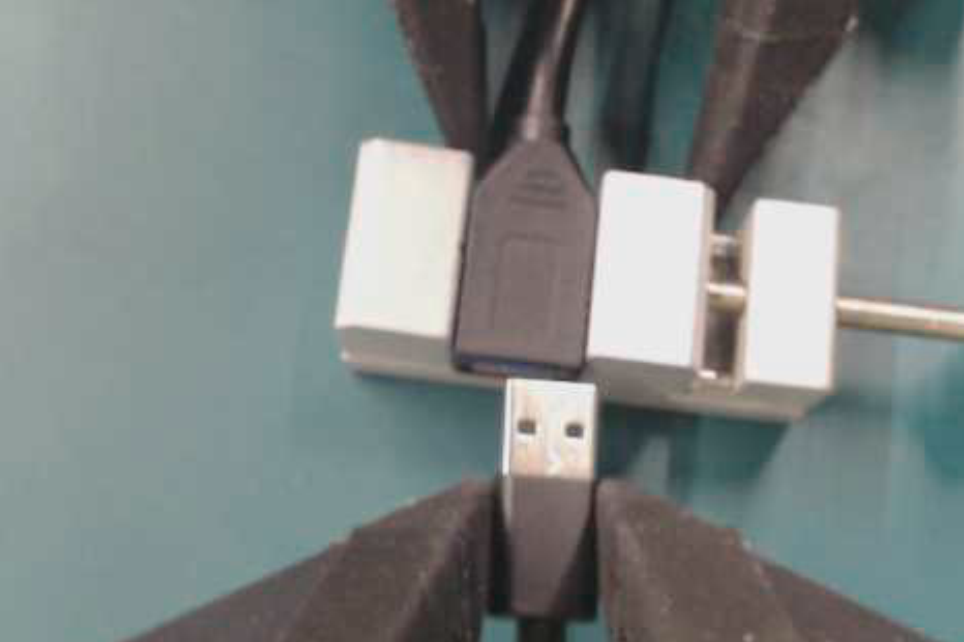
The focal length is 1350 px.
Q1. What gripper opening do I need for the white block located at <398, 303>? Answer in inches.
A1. 0.6

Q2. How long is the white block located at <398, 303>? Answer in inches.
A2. 1.1

